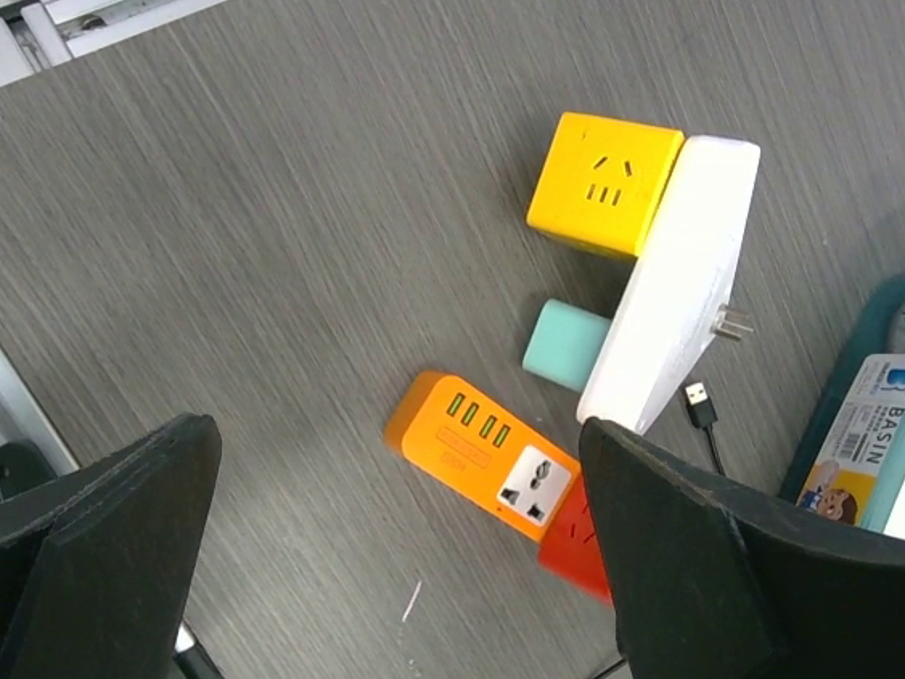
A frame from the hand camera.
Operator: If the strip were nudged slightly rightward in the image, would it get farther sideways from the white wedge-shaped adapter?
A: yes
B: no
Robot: B
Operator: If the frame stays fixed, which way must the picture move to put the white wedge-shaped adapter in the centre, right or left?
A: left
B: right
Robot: A
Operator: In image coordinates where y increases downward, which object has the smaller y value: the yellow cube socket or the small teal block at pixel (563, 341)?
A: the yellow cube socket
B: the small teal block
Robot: A
